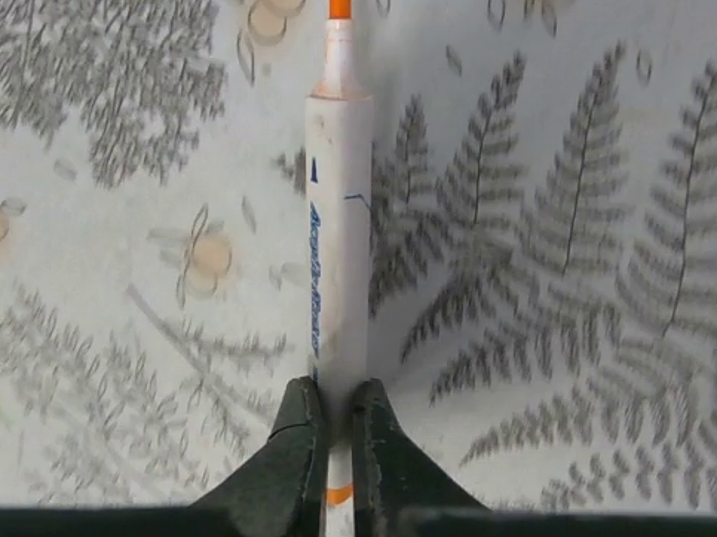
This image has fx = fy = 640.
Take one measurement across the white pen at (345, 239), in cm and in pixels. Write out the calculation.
Actual size ≈ 1.2 cm
Endpoints: (309, 239), (368, 239)
Size in the image = 368 - 309 = 59 px
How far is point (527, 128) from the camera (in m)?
0.126
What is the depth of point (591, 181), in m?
0.127
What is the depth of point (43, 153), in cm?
15.2
